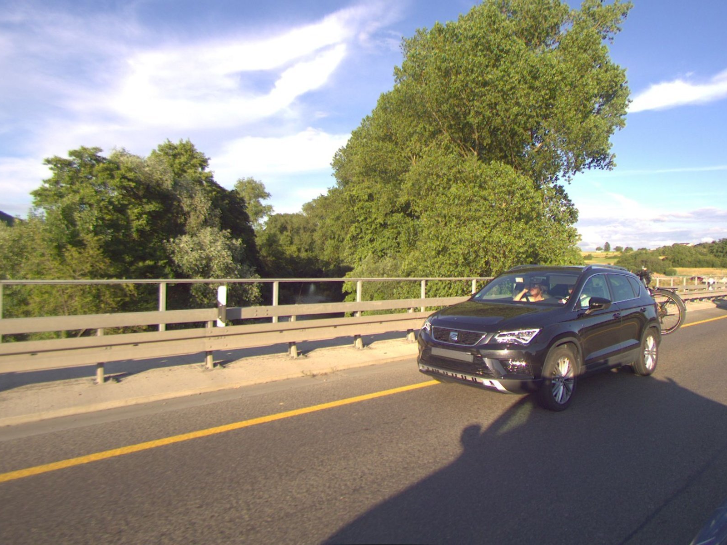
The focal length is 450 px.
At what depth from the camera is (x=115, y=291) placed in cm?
3442

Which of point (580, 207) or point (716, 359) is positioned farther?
point (580, 207)

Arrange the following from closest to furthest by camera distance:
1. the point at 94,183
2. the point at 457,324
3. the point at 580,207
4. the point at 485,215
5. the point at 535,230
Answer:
the point at 457,324
the point at 535,230
the point at 485,215
the point at 580,207
the point at 94,183

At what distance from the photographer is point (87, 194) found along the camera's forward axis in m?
37.6

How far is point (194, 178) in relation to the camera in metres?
51.8

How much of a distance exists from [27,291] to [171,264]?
11698 millimetres

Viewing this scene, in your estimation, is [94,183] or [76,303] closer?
[76,303]

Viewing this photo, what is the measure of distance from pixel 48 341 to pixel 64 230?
34.4m

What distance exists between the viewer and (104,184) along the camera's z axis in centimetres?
4317

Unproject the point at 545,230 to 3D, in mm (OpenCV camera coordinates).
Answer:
(11771, -2566, 28456)

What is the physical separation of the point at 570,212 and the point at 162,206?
36.5m

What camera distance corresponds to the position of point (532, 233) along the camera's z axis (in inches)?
987

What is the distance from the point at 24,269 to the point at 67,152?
10.5 meters

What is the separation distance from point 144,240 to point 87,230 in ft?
25.3

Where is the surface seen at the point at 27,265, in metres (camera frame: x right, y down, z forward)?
(-24.99, -0.47, 34.96)

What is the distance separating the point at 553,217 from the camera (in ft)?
106

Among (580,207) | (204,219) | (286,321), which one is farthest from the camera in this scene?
(204,219)

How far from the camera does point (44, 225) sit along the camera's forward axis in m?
38.5

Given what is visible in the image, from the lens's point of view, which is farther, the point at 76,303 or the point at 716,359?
the point at 76,303

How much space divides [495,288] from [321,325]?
9.26ft

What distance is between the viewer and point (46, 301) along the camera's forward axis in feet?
109

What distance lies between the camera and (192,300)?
143 ft

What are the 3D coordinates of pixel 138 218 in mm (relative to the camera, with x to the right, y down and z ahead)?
(-19535, -4567, 40366)
